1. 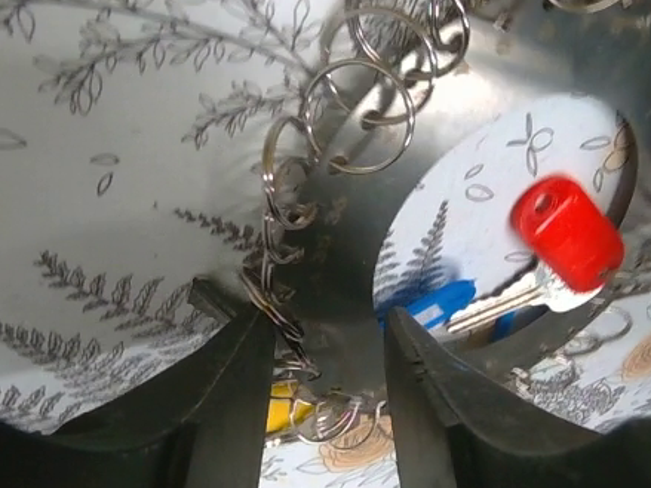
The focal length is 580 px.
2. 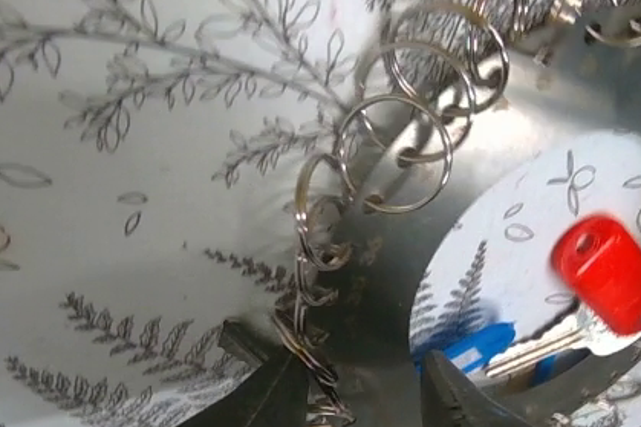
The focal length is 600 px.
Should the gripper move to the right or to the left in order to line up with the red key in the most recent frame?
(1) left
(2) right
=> (2)
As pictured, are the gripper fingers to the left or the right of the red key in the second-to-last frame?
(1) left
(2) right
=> (1)
